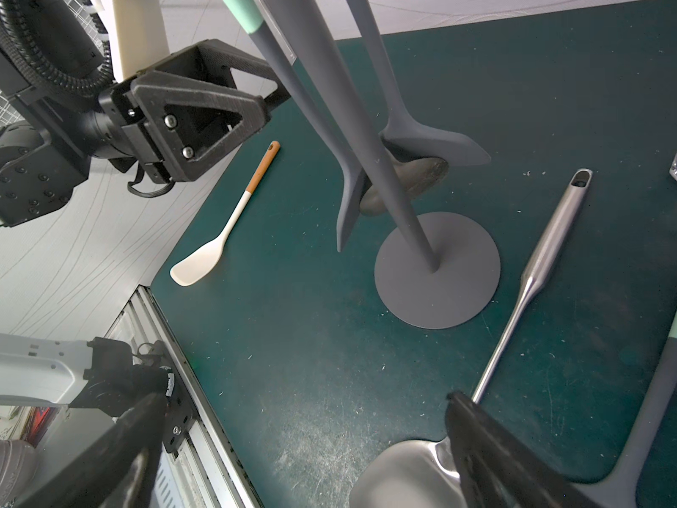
the kitchen utensil rack at [453, 282] left or right of hand:
right
end effector lateral offset to the turner at [553, 237]:
24.6 cm right
fingers to the kitchen utensil rack at [453, 282] forward along the approach axis:
21.4 cm
the turner at [553, 237] approach depth from the jaw tips:
19.5 cm
